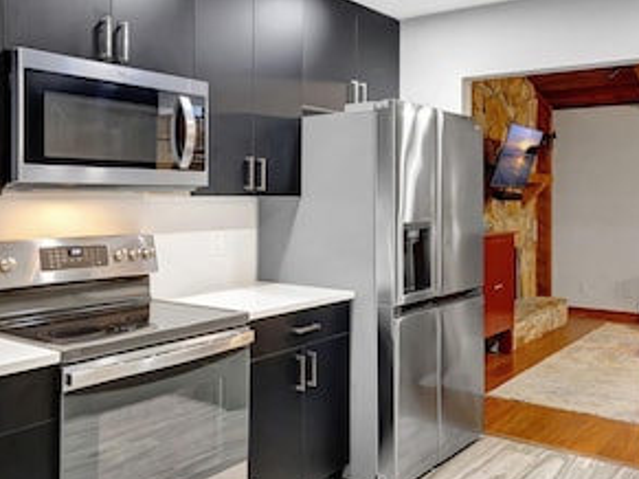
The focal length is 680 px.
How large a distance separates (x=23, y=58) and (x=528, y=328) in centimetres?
518

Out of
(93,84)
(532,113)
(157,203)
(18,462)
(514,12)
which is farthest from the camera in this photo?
(532,113)

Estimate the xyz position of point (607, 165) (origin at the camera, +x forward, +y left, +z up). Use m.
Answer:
(7.47, -3.26, 0.84)

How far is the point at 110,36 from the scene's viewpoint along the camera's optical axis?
2495 millimetres

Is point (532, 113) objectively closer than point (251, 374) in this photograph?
No

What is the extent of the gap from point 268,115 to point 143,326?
4.11ft

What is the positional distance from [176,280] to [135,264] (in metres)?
0.34

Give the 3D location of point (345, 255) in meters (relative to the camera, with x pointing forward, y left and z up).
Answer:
(3.27, -0.13, -0.07)

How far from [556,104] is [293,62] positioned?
513 cm

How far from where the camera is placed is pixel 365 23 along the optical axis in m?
3.89

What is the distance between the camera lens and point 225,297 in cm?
316

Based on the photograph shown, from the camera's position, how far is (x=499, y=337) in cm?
596

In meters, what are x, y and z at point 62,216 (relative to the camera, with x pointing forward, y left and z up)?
(2.74, 0.99, 0.10)

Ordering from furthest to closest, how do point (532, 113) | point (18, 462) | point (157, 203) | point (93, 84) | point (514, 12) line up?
1. point (532, 113)
2. point (514, 12)
3. point (157, 203)
4. point (93, 84)
5. point (18, 462)

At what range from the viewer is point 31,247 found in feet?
8.44

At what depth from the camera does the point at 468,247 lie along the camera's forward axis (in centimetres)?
366

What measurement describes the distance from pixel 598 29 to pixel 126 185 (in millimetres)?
2508

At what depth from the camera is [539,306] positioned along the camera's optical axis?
6755 mm

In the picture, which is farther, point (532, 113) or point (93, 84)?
point (532, 113)

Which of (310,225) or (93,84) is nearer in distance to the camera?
(93,84)

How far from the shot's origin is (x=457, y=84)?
3963mm

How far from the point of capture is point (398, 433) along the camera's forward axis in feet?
10.6

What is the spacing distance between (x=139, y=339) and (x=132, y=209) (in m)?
0.86
